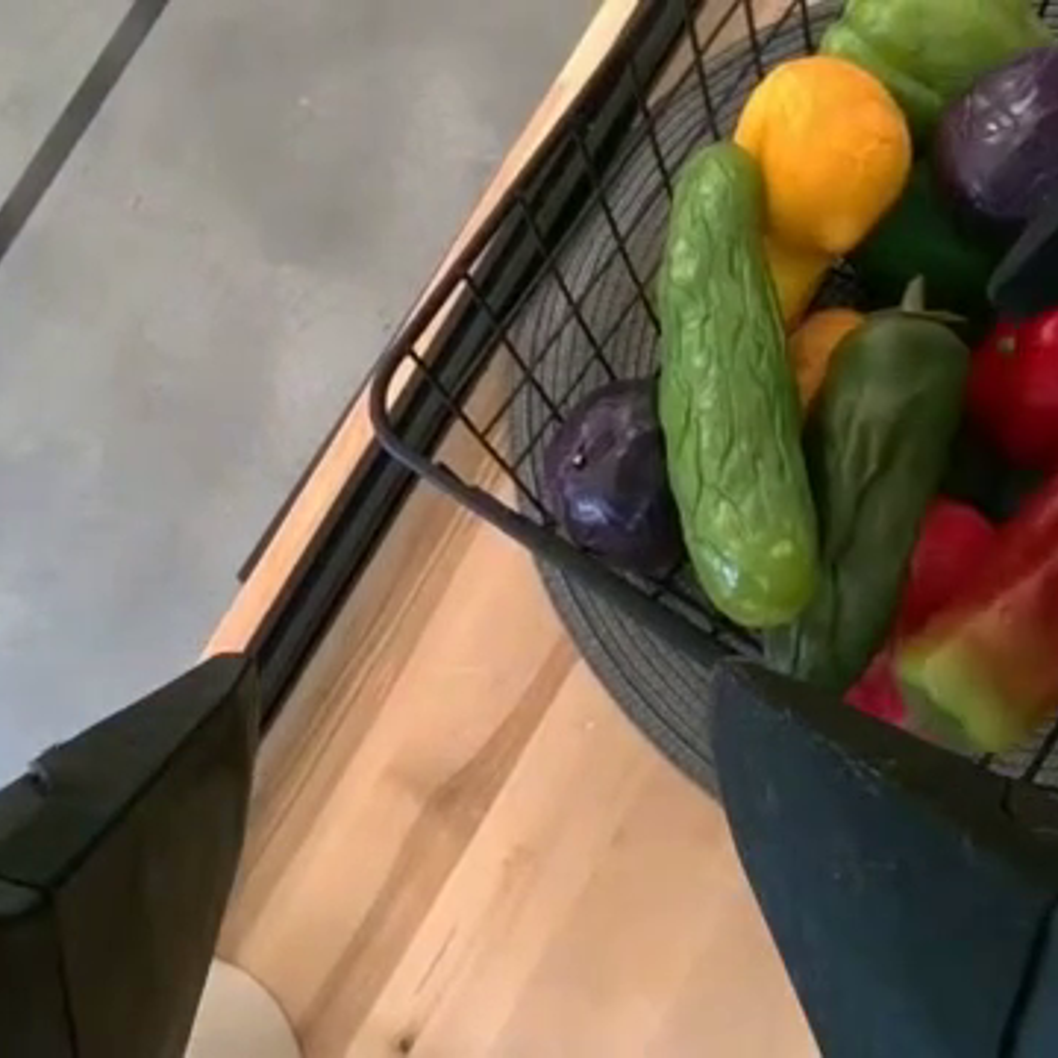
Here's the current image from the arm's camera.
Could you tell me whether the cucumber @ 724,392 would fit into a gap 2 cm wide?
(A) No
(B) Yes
(A)
